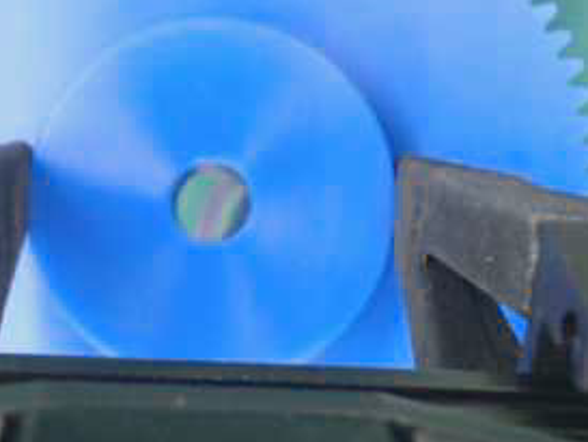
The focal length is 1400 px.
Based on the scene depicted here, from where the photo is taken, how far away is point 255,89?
17.8 centimetres

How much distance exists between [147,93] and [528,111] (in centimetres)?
4.9

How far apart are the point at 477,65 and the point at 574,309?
0.064 m

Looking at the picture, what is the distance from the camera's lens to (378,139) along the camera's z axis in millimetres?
180

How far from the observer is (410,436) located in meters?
0.098

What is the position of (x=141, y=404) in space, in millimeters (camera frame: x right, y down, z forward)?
(-11, 13, 97)

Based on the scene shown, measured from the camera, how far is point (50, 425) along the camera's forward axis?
0.309ft

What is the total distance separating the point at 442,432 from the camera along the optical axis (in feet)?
0.324

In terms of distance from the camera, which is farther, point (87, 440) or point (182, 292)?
point (182, 292)

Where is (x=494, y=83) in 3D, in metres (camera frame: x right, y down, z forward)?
(0.026, -0.018, 0.183)

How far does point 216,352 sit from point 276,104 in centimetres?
3.3

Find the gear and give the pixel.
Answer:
(222, 20)

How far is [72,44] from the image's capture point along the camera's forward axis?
7.03 inches

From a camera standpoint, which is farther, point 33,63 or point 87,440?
point 33,63

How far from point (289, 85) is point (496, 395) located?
0.064 meters

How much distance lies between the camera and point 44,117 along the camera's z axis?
179mm

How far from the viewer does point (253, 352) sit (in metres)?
0.181
